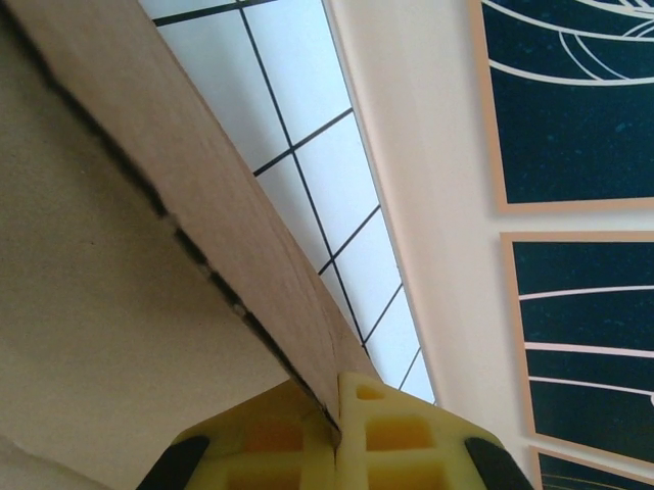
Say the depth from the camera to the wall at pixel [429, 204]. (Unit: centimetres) 43.0 cm, roughly.
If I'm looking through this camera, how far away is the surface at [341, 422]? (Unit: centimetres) It's about 6.9 cm away.
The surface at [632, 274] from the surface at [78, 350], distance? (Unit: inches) It comes to 17.1 in.
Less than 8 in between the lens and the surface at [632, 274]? no
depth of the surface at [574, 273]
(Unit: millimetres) It's roughly 392 mm from the lens.
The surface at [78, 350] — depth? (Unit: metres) I'd say 0.180 m.
